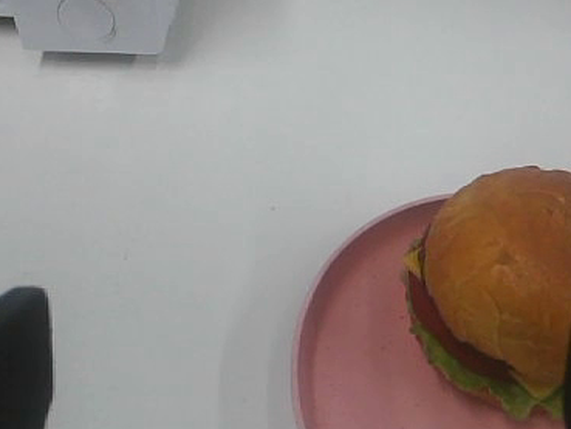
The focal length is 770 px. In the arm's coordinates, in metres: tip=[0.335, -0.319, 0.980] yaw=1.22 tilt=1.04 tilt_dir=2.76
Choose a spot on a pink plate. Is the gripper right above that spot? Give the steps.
Pink plate: pixel (364, 422)
Where the gripper would land: below the picture
Offset right in the picture ≈ 0.036 m
Offset up in the picture ≈ 0.067 m
Picture right, in the arm's axes = (cos(yaw), sin(yaw)) = (cos(1.22), sin(1.22)) = (0.344, 0.939)
Picture up, in the arm's axes = (-sin(yaw), cos(yaw)) = (-0.939, 0.344)
Move = offset right × picture right + offset up × picture up = 0.036 × (0.344, 0.939) + 0.067 × (-0.939, 0.344) = (-0.051, 0.057) m
New position = tip + move = (0.335, -0.319) + (-0.051, 0.057) = (0.284, -0.262) m
Distance to move = √((-0.051)² + 0.057²) = 0.076 m
Lined up (within 0.02 m)? 0.076 ≥ 0.02, so no
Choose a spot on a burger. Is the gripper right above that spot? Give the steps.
Burger: pixel (537, 282)
Where the gripper would land: below the picture
Offset right in the picture ≈ 0.093 m
Offset up in the picture ≈ 0.090 m
Picture right, in the arm's axes = (cos(yaw), sin(yaw)) = (cos(1.22), sin(1.22)) = (0.344, 0.939)
Picture up, in the arm's axes = (-sin(yaw), cos(yaw)) = (-0.939, 0.344)
Move = offset right × picture right + offset up × picture up = 0.093 × (0.344, 0.939) + 0.090 × (-0.939, 0.344) = (-0.053, 0.118) m
New position = tip + move = (0.335, -0.319) + (-0.053, 0.118) = (0.282, -0.201) m
Distance to move = √((-0.053)² + 0.118²) = 0.129 m
Lined up (within 0.02 m)? 0.129 ≥ 0.02, so no
